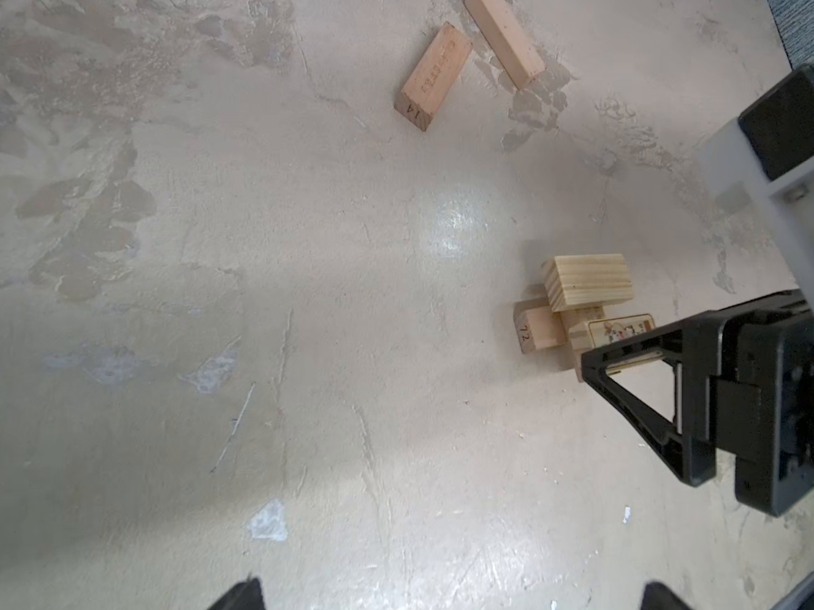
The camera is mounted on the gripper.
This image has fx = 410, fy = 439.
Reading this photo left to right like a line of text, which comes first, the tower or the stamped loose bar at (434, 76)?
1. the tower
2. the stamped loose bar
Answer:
2.
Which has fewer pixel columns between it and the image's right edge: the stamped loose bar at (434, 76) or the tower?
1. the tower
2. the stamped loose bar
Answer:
1.
